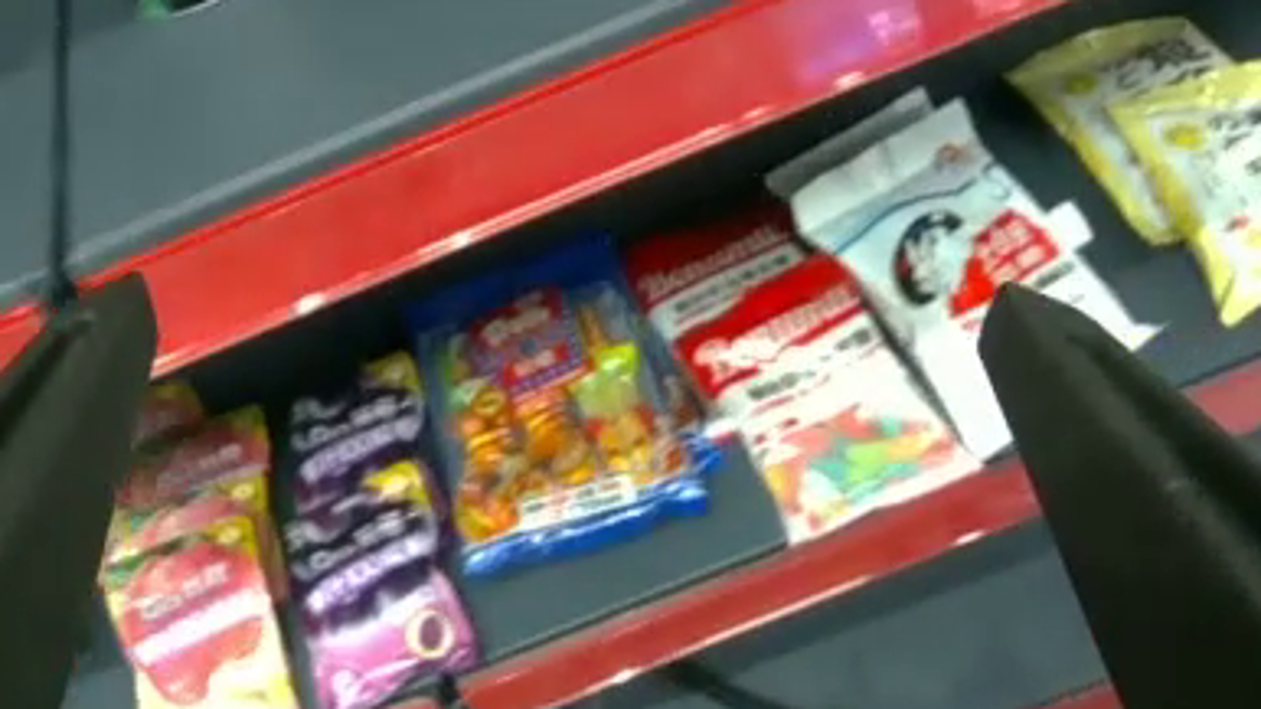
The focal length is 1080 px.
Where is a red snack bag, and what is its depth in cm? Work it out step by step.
Pixel: (798, 367)
Opposite edges: (754, 290), (885, 505)
Apparent size = sqrt((885 - 754)**2 + (505 - 290)**2) = 252 px
Real size ~ 16.6 cm
Depth = focal length * real size / apparent size = 1080 * 16.6 / 252 = 71.1 cm
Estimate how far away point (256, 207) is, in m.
0.36
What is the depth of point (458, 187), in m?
0.36
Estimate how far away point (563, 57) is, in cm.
35.1
